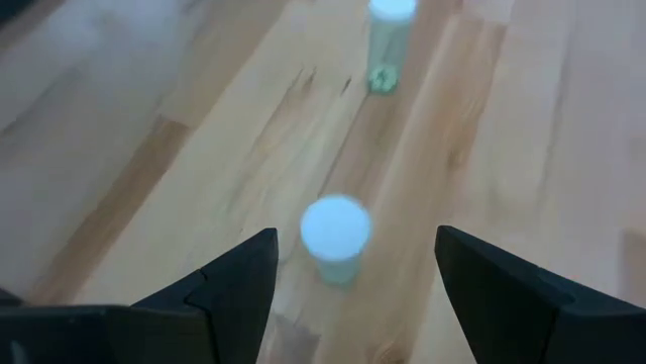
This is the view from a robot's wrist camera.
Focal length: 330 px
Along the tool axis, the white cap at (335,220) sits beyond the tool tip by 0.016 m.
